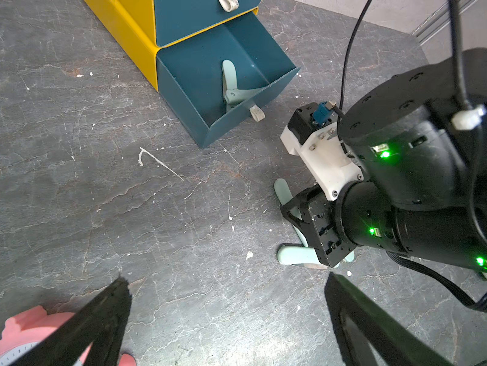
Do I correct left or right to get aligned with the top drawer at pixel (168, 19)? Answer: That's left.
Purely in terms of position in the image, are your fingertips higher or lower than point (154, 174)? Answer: In the image, the fingertips appear lower than point (154, 174).
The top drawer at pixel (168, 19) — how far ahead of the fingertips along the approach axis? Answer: 19.9 cm more.
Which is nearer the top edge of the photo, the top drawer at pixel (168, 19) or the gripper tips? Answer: The top drawer at pixel (168, 19) is nearer the top of the photo than the gripper tips.
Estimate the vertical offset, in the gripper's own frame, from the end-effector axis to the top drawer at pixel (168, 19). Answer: It's 12.8 cm up.
